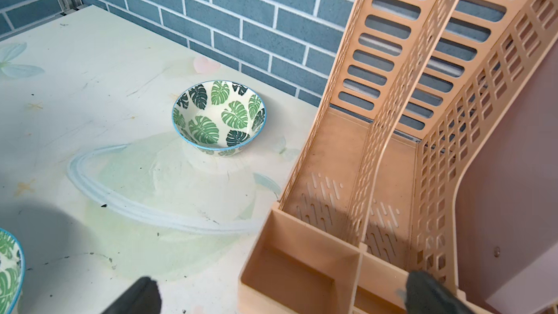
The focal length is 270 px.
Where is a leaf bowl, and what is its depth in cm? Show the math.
Position in the image: (220, 110)
Endpoints: (190, 144), (247, 87)
Size in the image = √((247 − 190)² + (144 − 87)²) = 81 px
Physical size ≈ 11.5 cm
Distance from the camera = focal length × physical size ÷ size in the image = 270 × 11.5 ÷ 81 = 38.3 cm
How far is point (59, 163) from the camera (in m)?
0.344
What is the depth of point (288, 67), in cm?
48.7
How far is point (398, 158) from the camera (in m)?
0.431
